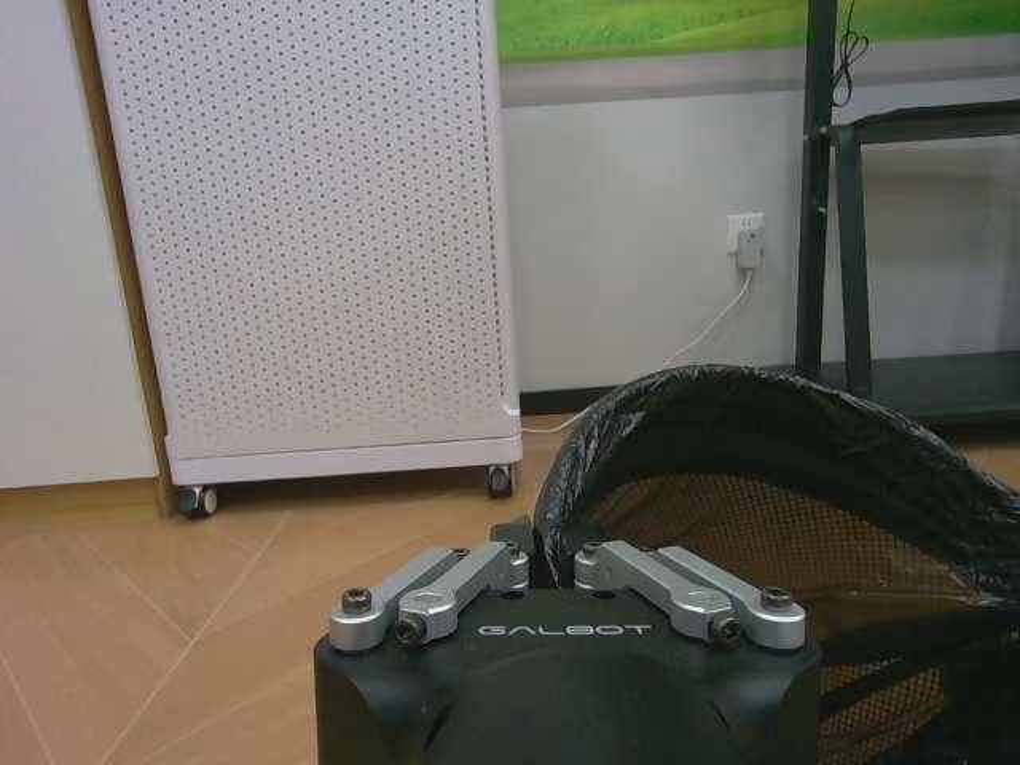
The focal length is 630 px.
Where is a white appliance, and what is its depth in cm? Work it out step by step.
Pixel: (309, 152)
Edge pixels: (137, 258), (506, 232)
Span in the image = √((506 − 137)² + (258 − 232)²) = 370 px
True span ≈ 53.7 cm
Depth = focal length × true span ÷ span in the image = 630 × 53.7 ÷ 370 = 91.4 cm
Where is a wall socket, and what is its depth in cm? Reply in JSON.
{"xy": [745, 222], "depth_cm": 139.8}
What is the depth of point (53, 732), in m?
0.545
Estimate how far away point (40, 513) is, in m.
0.992
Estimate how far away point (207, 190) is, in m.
0.887
